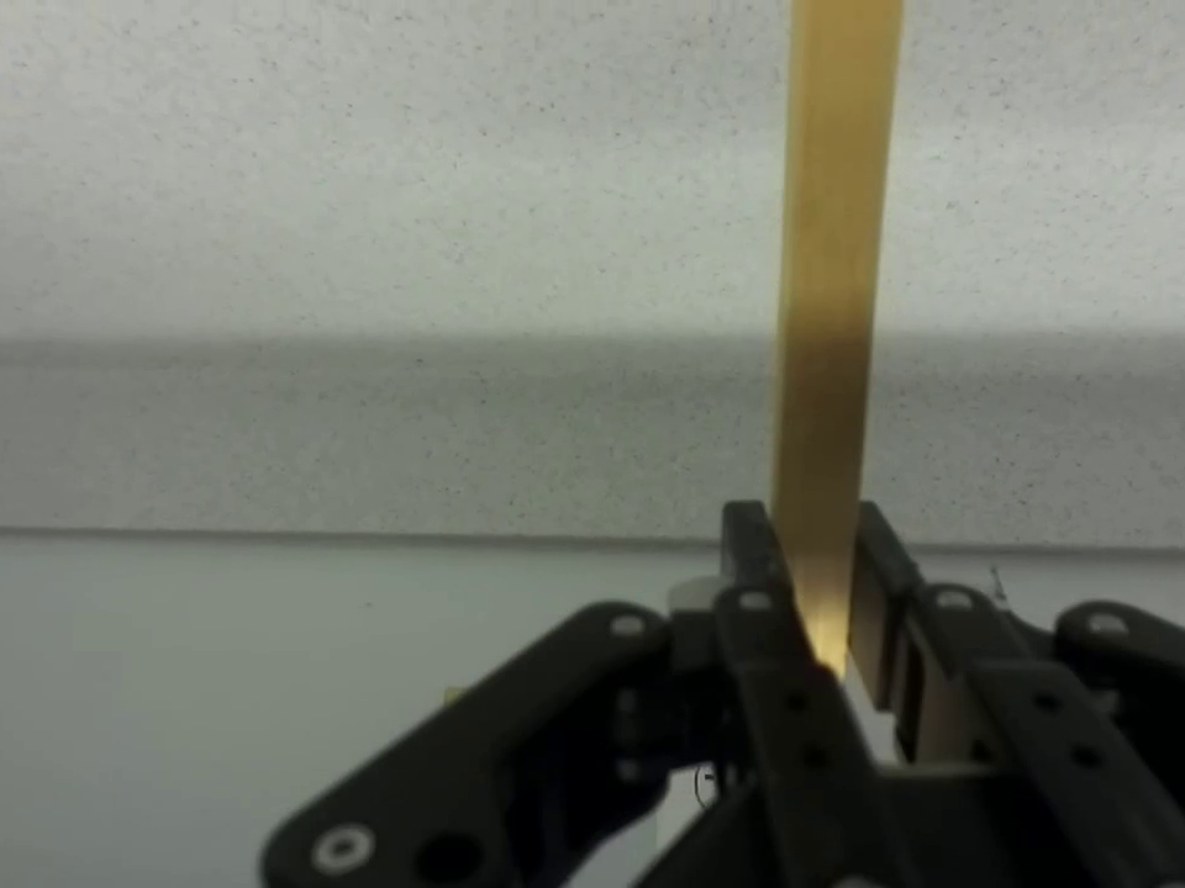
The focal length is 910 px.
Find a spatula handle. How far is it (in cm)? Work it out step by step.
Location: (833, 222)
Edge pixels: (777, 331), (871, 337)
Span in the image = sqrt((871 - 777)^2 + (337 - 331)^2) = 94 px
Physical span ≈ 1.4 cm
Distance = focal length * physical span / span in the image = 910 * 1.4 / 94 = 13.6 cm
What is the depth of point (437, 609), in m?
0.48
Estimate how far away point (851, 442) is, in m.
0.14
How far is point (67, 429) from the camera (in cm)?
54.4
